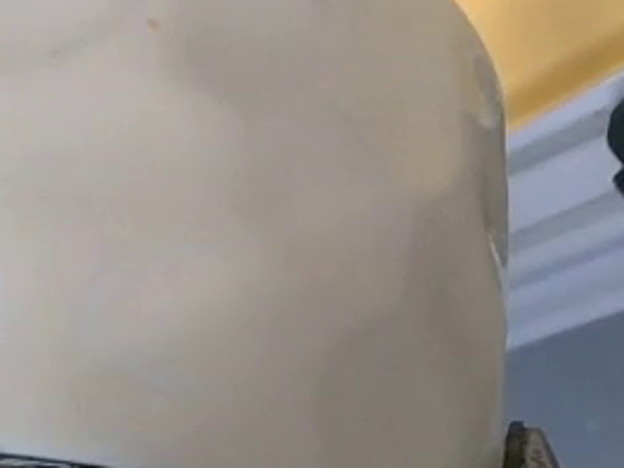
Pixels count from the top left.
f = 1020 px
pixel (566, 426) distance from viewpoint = 414 millimeters
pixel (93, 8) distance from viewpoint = 119 millimeters
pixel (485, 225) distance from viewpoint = 130 millimeters
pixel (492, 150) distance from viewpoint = 142 millimeters
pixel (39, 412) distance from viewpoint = 89 millimeters
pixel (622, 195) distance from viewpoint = 308 millimeters
